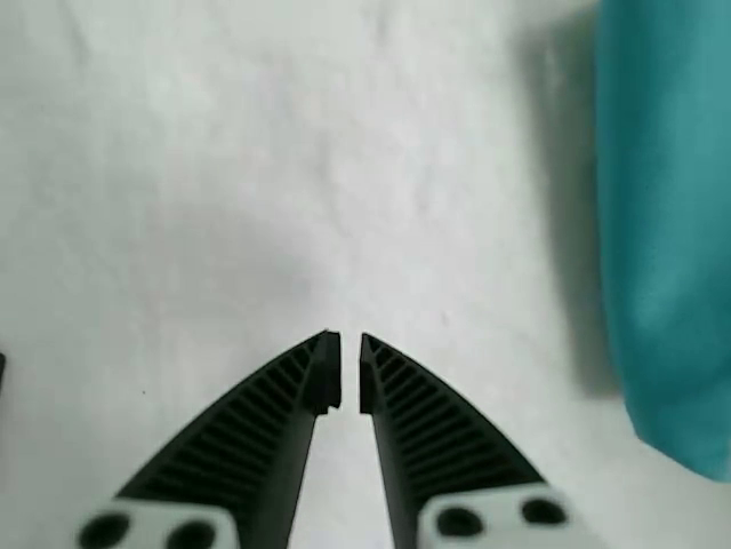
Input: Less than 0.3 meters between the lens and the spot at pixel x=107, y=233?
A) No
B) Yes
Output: B
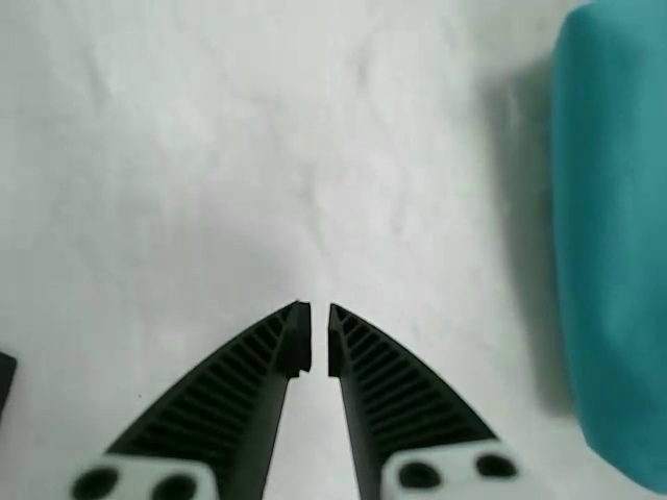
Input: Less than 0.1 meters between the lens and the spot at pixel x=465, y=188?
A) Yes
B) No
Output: B
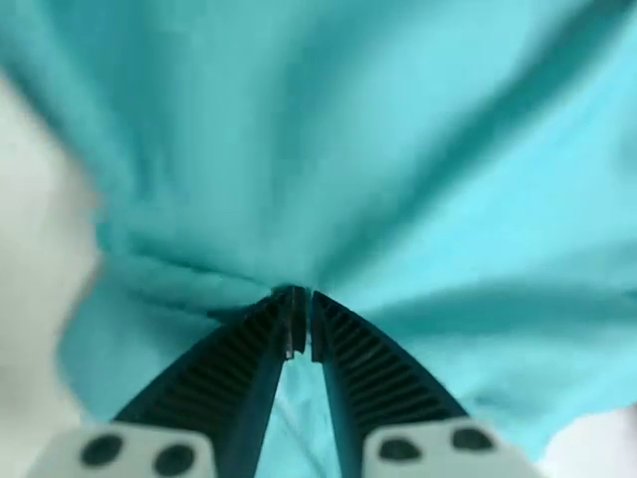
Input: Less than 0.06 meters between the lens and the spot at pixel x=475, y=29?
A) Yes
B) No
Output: B
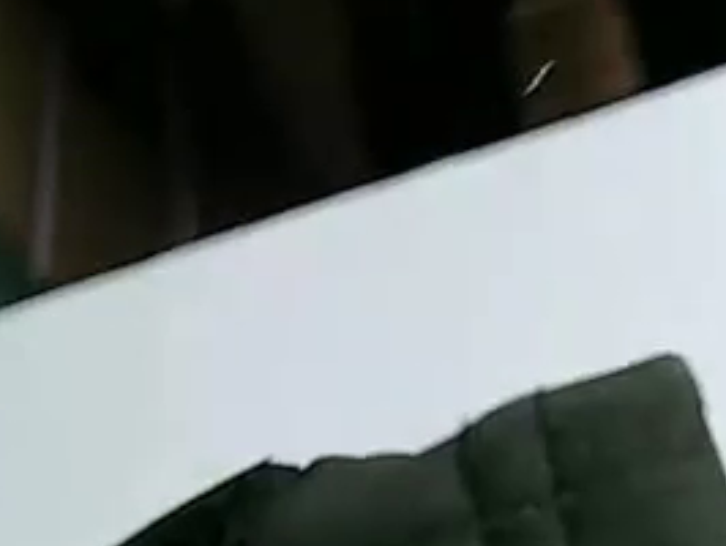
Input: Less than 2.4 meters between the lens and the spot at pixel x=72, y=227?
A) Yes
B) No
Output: A
